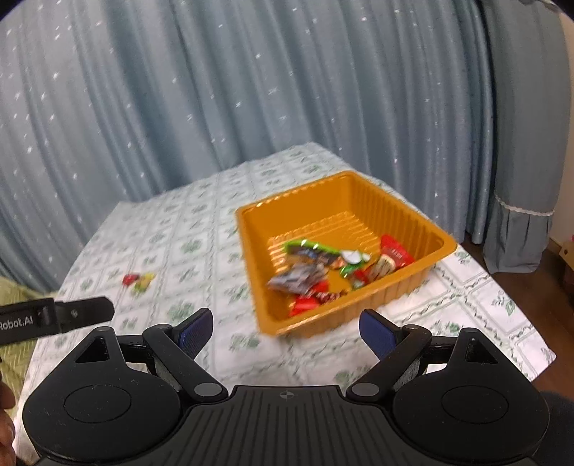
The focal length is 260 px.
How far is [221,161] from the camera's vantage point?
88.3 cm

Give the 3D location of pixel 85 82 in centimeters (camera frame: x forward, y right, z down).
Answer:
(61.3, -71.2, -58.9)

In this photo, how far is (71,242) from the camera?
89.7 centimetres

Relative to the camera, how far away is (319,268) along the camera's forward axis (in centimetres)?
33.1

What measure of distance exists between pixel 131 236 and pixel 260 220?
0.422 metres

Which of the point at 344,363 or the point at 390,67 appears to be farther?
the point at 390,67

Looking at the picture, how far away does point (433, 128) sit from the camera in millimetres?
1001

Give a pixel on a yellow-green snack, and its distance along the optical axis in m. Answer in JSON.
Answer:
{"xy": [144, 279], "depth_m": 0.457}

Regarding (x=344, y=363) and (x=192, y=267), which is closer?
(x=344, y=363)

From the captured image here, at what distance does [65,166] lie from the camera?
0.743 meters

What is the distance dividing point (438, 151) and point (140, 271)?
49.87 inches

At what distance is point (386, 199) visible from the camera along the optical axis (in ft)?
1.115

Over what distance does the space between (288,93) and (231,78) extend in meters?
0.204

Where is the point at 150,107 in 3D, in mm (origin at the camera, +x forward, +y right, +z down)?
(777, -488, -505)

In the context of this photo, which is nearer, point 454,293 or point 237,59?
point 454,293

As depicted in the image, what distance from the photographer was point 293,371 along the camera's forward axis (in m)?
0.248

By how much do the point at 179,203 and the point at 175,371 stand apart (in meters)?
0.734

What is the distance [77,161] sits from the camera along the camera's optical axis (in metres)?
0.753

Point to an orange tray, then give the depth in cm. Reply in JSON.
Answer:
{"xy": [323, 186], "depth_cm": 44.0}
